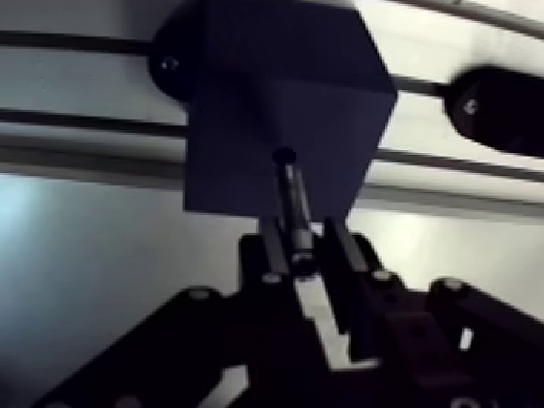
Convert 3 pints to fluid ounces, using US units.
48 fluid ounces
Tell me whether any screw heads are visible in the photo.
Yes, there are screw heads in view.
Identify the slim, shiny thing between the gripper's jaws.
A metal rod or pin
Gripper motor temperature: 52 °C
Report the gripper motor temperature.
The gripper motor temperature is 52 °C.
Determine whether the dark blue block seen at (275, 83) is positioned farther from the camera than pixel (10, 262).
no
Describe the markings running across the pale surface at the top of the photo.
Dark, roughly parallel lines
